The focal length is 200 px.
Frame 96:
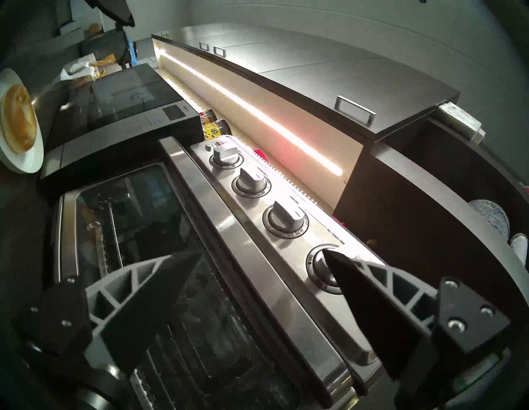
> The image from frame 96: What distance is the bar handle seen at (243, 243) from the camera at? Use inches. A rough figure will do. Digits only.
6
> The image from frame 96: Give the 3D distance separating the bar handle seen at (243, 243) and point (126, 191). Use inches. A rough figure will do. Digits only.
9
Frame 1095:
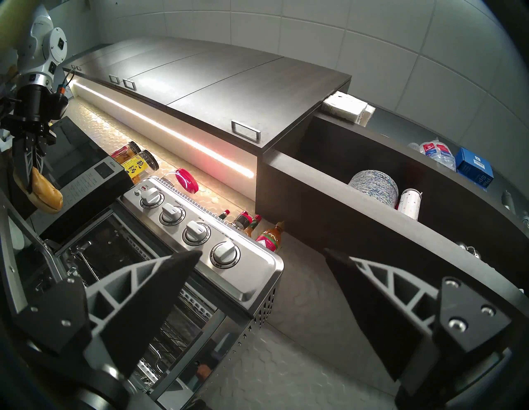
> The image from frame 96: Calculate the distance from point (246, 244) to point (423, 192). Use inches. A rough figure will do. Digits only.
16
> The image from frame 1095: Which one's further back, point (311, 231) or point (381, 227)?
point (311, 231)
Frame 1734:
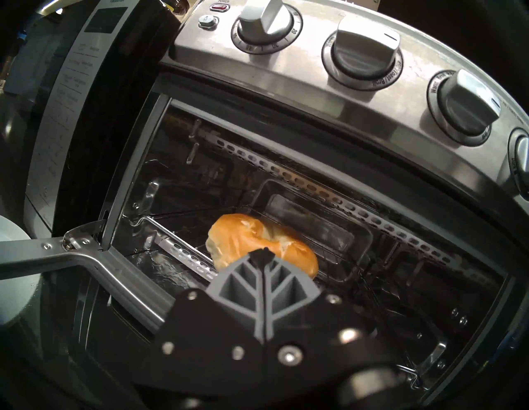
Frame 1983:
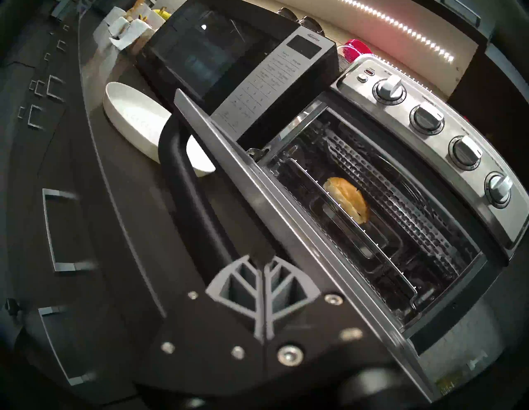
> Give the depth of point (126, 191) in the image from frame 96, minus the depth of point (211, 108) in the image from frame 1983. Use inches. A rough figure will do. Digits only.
-3
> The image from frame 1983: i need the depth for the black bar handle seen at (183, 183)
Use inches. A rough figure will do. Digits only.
7
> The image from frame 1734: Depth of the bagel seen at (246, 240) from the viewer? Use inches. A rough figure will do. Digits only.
5
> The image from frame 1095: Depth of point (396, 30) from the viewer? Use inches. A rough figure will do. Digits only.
45
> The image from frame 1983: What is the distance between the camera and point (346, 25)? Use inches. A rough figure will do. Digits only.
26
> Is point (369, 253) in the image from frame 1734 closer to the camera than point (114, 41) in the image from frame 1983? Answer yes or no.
Yes
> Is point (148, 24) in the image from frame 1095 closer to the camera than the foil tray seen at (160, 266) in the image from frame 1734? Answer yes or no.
No
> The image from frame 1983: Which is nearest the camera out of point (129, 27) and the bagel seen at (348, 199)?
bagel seen at (348, 199)
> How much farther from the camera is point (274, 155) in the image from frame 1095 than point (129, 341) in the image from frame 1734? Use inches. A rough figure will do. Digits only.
18
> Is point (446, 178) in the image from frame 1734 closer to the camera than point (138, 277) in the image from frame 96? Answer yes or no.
No
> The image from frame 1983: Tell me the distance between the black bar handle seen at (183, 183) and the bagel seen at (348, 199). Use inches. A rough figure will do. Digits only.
10
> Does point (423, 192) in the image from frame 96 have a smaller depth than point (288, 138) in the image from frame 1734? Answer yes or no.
No
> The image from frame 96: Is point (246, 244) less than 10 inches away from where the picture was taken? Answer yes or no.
Yes
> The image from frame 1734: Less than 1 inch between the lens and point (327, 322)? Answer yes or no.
No
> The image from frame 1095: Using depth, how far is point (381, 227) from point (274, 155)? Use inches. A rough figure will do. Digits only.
15
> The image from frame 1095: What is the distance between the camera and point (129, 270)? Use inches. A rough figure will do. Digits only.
3
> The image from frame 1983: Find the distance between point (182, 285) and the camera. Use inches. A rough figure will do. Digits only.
5
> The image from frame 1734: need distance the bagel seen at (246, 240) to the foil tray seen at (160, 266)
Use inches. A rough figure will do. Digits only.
6
